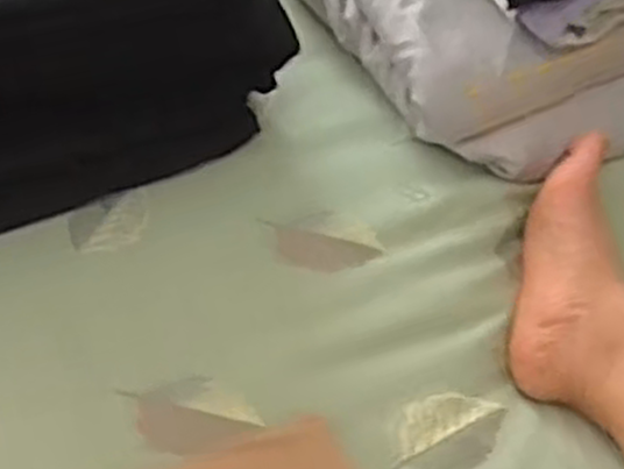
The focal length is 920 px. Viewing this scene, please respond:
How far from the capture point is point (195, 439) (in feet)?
2.085

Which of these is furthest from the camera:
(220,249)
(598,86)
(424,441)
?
(598,86)

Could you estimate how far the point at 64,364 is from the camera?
2.142 ft

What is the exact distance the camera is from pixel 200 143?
0.821 metres

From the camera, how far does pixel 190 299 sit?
698 millimetres

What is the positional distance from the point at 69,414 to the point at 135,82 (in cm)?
30.3

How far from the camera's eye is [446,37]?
775mm

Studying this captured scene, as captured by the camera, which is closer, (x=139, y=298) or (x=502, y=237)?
(x=139, y=298)

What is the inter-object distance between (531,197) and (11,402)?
444 millimetres

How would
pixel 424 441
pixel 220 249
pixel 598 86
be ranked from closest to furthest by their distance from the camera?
pixel 424 441, pixel 220 249, pixel 598 86

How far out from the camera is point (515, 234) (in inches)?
30.73

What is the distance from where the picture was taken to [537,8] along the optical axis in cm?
76.4

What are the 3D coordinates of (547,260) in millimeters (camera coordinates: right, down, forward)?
(179, 19, 731)

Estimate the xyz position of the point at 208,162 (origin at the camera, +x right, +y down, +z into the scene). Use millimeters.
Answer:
(-91, -64, 807)

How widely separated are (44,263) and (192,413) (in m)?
0.173

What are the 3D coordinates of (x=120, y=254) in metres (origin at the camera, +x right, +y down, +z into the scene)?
(-0.151, 0.016, 0.719)

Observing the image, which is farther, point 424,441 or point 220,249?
point 220,249

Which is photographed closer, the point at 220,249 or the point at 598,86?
the point at 220,249

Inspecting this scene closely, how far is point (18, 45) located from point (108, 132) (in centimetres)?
10.7

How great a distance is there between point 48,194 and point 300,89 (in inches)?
9.83

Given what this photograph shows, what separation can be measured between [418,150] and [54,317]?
339 mm

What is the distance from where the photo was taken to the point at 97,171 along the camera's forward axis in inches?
31.37

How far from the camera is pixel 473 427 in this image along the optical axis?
67.0cm
